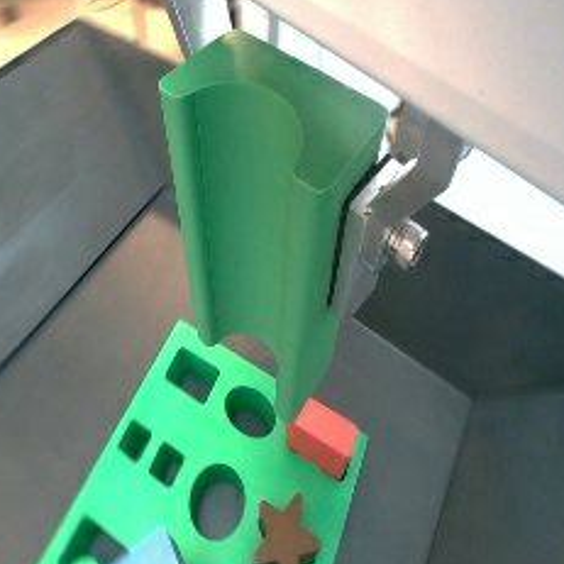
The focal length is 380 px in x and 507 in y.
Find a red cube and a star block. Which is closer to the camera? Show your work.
Red cube: pixel (323, 433), depth ≈ 33.2 cm
Star block: pixel (282, 545), depth ≈ 29.3 cm
Compare the depths: 29.3 < 33.2
Closer to the camera: star block
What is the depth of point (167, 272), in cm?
53.4
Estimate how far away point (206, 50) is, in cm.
12.8
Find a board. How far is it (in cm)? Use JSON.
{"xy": [113, 506], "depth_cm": 35.3}
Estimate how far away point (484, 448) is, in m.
0.41
